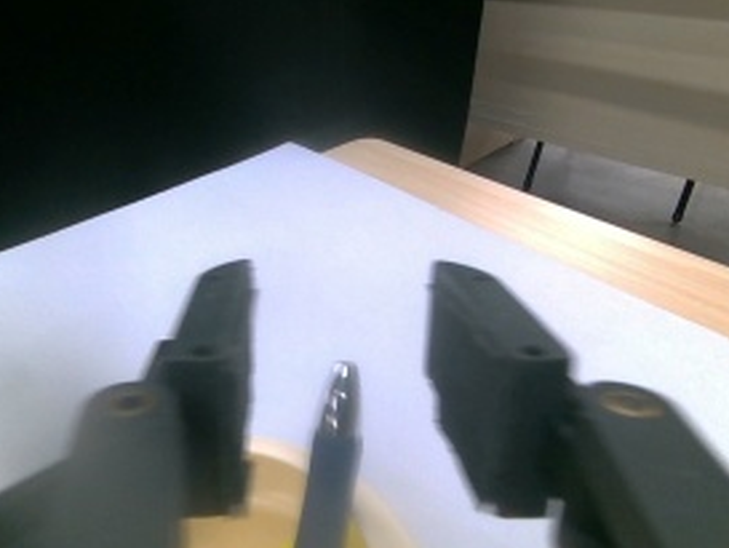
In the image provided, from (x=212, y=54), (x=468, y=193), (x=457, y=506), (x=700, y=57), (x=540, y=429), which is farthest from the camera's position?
(x=700, y=57)

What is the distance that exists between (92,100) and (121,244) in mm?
372

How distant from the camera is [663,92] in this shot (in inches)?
56.39

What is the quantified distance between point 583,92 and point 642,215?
39.5cm

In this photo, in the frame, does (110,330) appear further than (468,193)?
No

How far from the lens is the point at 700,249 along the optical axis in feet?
5.124

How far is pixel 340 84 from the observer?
3.206 feet

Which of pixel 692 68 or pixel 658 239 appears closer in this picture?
pixel 692 68

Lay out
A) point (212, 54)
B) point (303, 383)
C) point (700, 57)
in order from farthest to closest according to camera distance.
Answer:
point (700, 57)
point (212, 54)
point (303, 383)

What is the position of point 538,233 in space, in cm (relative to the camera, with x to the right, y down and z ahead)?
(13.0, -3.1, 46.3)

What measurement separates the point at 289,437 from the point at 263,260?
15.8cm

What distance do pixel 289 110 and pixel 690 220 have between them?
4.114 ft

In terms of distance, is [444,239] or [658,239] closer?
[444,239]

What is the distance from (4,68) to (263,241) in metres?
0.447

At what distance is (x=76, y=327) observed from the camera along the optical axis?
1.134ft

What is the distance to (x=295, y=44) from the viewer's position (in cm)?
87.7

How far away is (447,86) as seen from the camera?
4.034ft

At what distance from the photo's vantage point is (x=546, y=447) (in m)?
0.082

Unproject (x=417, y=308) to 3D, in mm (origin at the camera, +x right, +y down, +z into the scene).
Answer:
(31, 21, 355)

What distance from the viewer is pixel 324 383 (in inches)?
12.02

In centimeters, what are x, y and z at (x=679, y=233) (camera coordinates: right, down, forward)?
(81.2, -10.5, 162.5)

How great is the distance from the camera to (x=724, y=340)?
33.0 centimetres

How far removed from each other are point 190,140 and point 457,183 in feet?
1.449
